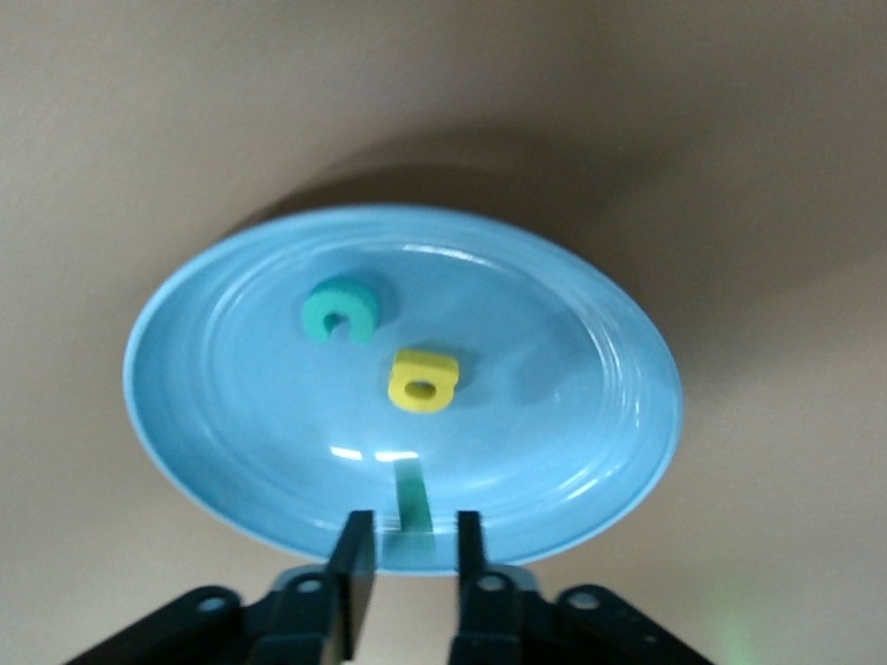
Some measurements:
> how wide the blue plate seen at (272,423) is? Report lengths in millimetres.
188
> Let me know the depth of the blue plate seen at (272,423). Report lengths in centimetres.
22
